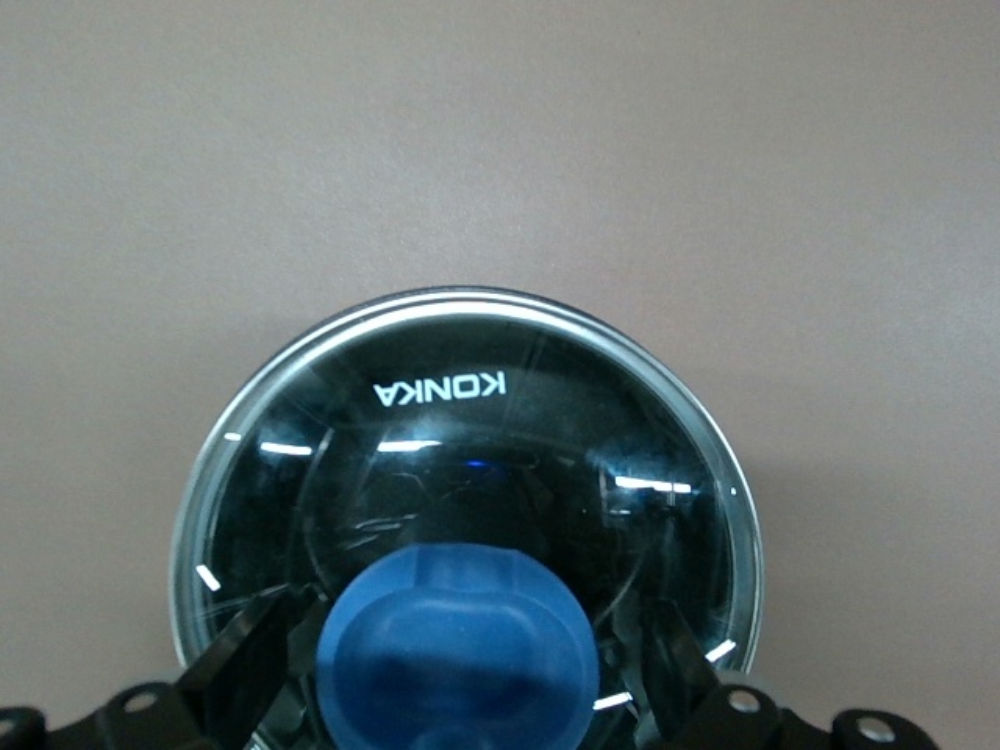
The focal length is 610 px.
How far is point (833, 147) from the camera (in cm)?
25.0
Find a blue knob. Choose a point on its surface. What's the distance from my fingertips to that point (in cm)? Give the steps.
Where the fingertips would meet: pixel (466, 610), depth: about 16.4 cm
Blue knob: pixel (457, 644), depth: about 13.0 cm
Ahead = object depth - fingertip depth = 13.0 - 16.4 = -3.4 cm
Right of the fingertips: about 0.0 cm
Down from the fingertips: about -0.6 cm
Straight-line distance = sqrt(ahead^2 + right^2 + down^2) = sqrt((-3.4)^2 + 0.0^2 + (-0.6)^2) = 3.5 cm
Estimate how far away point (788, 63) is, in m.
0.247
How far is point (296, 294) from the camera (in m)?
0.254
